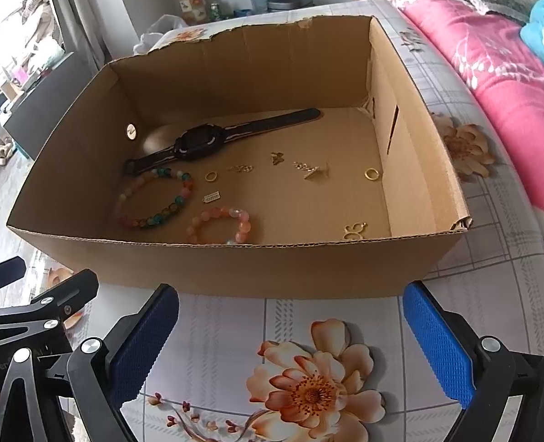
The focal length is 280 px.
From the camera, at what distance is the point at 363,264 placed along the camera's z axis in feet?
0.385

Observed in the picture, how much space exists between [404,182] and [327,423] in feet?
0.565

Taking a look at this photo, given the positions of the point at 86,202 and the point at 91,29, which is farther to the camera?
the point at 91,29

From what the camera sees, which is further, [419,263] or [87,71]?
[87,71]

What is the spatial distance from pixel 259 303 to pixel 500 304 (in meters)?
0.184

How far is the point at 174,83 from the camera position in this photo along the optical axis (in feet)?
0.905

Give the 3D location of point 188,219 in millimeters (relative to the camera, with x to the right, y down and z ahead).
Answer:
(-77, -1, 251)

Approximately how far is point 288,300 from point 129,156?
0.258 meters

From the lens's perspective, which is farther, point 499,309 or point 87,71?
point 87,71

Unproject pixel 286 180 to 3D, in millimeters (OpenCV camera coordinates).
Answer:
(13, -36, 253)

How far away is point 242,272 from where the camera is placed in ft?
0.453

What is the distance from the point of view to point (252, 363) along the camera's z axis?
18.4cm

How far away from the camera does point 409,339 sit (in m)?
0.168

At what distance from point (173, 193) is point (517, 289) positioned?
0.318 m

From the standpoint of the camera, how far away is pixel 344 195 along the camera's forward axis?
23.5cm

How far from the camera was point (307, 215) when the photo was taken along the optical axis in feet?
0.760

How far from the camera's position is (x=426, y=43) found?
0.330m
